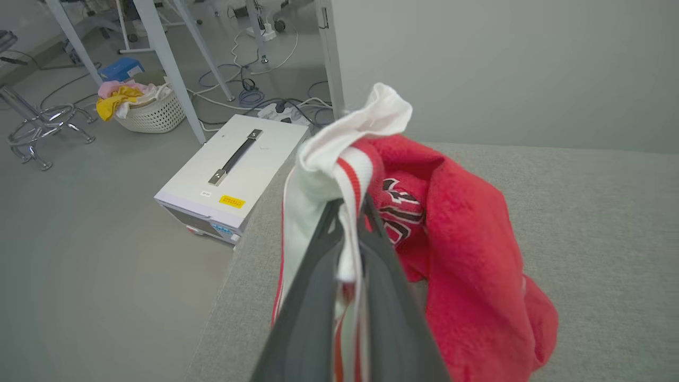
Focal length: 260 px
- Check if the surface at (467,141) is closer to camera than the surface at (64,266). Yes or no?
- yes
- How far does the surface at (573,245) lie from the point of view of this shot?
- 9.0in.
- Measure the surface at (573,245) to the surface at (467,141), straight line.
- approx 15.4in
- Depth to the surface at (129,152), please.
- 41.3in.
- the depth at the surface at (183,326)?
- Maybe 23.5in.
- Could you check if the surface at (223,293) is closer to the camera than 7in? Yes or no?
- no
